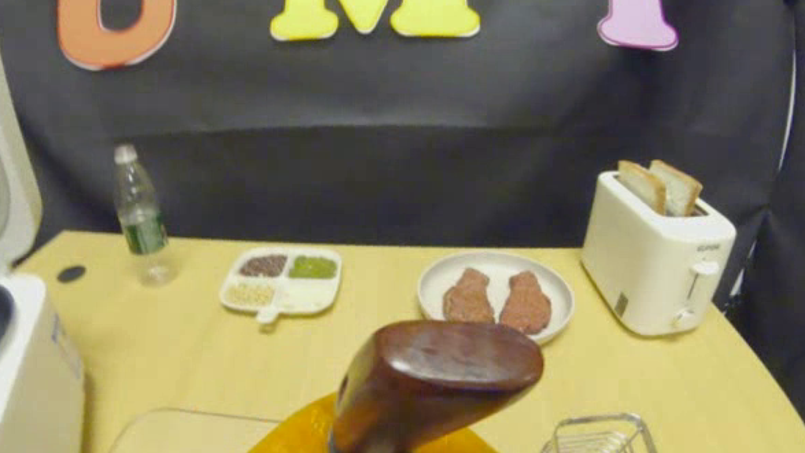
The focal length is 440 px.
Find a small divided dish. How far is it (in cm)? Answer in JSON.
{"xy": [284, 277], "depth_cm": 61.3}
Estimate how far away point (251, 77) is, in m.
0.721
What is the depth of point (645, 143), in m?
0.712
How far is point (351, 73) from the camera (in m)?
0.714
